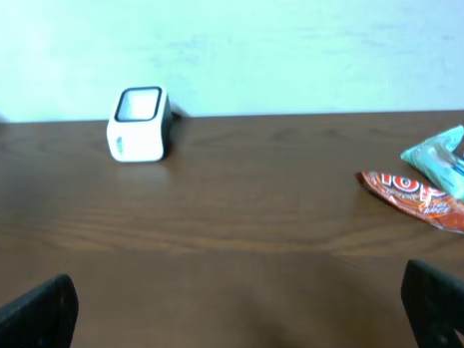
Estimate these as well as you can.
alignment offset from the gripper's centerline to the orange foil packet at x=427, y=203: 23 centimetres to the right, then 11 centimetres down
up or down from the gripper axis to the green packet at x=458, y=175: down
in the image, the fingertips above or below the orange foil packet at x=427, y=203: below
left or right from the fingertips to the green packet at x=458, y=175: right
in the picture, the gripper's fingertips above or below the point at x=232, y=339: above
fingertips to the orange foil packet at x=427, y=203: 37 centimetres
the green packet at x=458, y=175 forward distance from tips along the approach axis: 29 centimetres
